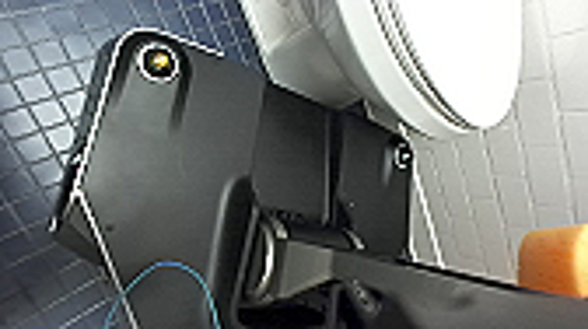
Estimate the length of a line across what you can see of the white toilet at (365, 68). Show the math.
Physical size: about 54.1 cm
Edges: (267, 68), (516, 68)
Apparent size = 516 - 267 = 249 px
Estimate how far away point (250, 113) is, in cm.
51.6
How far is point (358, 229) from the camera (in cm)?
62.0
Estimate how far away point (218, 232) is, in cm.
45.8
